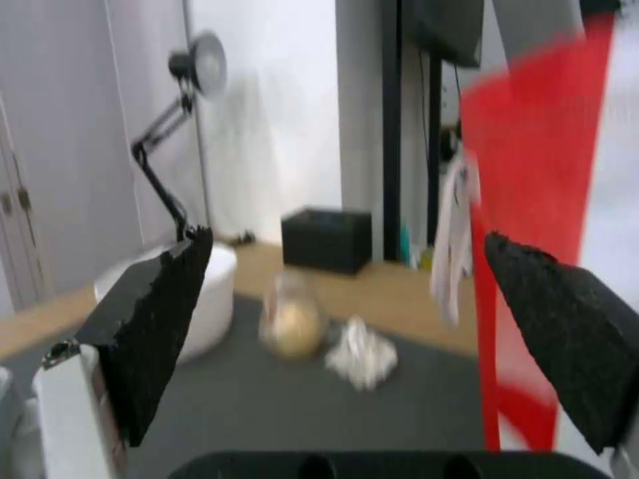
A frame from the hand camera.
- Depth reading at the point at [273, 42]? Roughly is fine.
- Roughly 92 centimetres
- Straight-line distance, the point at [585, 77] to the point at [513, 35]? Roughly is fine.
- Roughly 182 centimetres
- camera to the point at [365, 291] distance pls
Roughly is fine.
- Roughly 70 centimetres
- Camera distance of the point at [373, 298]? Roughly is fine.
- Roughly 67 centimetres
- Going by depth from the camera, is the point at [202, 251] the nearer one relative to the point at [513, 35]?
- Yes
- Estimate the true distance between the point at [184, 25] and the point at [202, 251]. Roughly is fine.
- Roughly 117 centimetres
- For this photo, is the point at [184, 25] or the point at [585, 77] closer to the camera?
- The point at [585, 77]
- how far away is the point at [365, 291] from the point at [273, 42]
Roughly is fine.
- Roughly 60 centimetres
